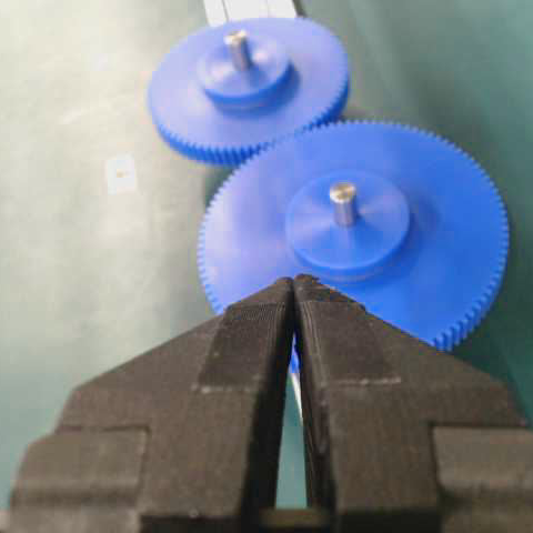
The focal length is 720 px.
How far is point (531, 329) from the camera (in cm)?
36.3
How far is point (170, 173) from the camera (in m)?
0.462
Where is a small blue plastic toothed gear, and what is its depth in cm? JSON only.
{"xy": [241, 86], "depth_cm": 40.4}
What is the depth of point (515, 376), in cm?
35.0
